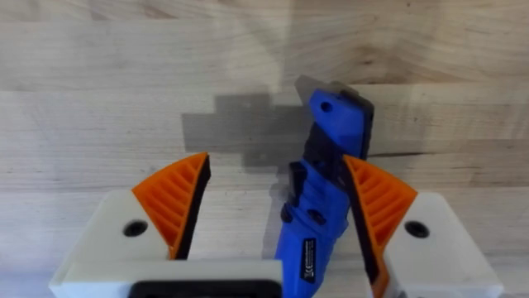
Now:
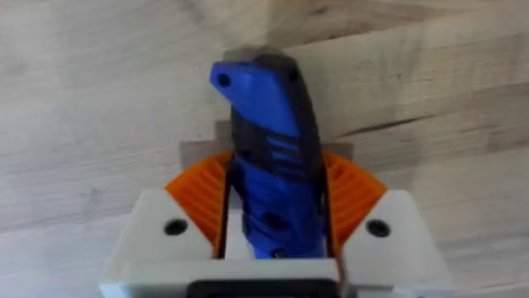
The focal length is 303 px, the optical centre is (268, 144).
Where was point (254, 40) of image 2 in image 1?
[313, 75]
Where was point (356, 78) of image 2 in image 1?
[383, 115]
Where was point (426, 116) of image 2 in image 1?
[430, 152]
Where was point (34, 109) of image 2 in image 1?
[121, 97]
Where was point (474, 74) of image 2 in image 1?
[471, 127]
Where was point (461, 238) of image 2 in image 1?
hidden
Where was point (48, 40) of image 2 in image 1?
[150, 47]
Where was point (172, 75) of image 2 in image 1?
[241, 90]
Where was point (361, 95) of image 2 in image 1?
[384, 129]
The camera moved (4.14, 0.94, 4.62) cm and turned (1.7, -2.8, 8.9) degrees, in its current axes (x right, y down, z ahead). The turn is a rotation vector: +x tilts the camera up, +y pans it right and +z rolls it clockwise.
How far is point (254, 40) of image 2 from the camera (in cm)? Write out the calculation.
Match in image 1: (313, 75)
Lens distortion: small
Without the rotation = (313, 75) rotated by (-1.7, 2.8, -8.9) degrees = (317, 77)
Parallax in x = 317 − 254 = 63 px
Pixels from centre = 317 − 268 = 49 px
Depth = (focal length × move right − pixels from centre × move ahead) / parallax = (303 × 4.14 − 49 × 4.62) / 63 = (1254.42 − 226.38) / 63 = 1028.04 / 63 = 16.3 cm
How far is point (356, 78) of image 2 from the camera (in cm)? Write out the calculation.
Match in image 1: (383, 115)
Lens distortion: small
Without the rotation = (383, 115) rotated by (-1.7, 2.8, -8.9) degrees = (394, 105)
Parallax in x = 394 − 356 = 38 px
Pixels from centre = 394 − 268 = 126 px
Depth = (focal length × move right − pixels from centre × move ahead) / parallax = (303 × 4.14 − 126 × 4.62) / 38 = (1254.42 − 582.12) / 38 = 672.3 / 38 = 17.7 cm
